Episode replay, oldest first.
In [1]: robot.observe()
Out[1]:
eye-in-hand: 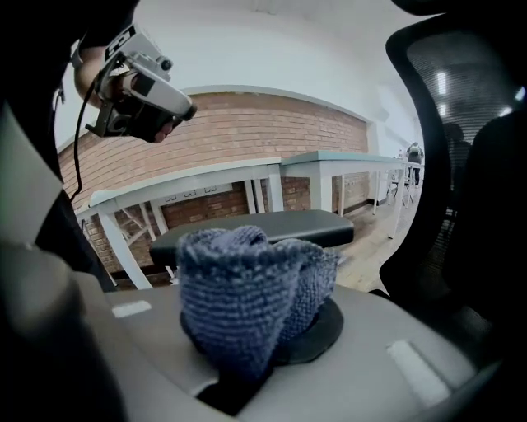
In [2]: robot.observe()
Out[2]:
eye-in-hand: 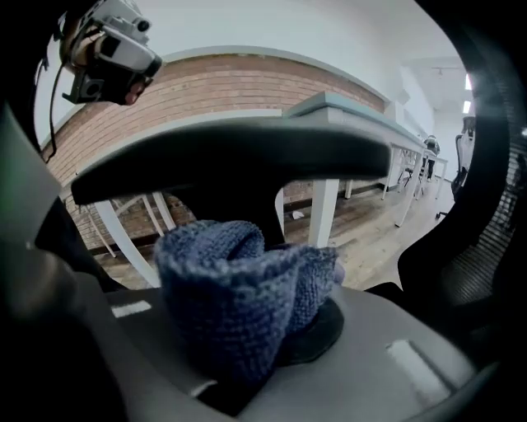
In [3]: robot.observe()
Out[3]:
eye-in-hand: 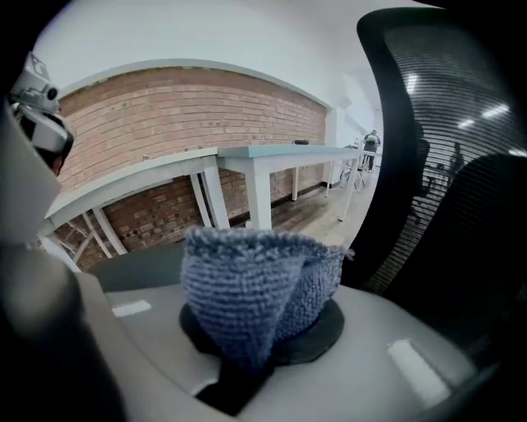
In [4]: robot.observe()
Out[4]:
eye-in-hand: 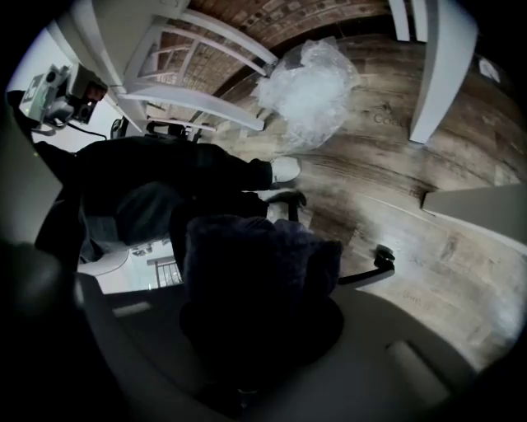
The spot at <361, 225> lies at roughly 0.37 m from the camera.
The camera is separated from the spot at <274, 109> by 0.56 m.
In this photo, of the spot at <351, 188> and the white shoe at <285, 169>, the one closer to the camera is the spot at <351, 188>.
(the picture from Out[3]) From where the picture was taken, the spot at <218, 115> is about 0.82 m away.
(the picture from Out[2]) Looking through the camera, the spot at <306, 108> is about 0.24 m away.
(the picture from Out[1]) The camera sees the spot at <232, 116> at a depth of 0.87 m.
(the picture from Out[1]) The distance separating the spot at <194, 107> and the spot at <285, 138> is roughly 1.18 m.
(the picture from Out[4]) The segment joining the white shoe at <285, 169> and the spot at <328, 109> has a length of 0.30 m.
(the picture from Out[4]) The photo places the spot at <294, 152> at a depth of 0.54 m.
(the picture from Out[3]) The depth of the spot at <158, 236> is 0.84 m.
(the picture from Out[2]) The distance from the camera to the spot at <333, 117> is 0.22 m.
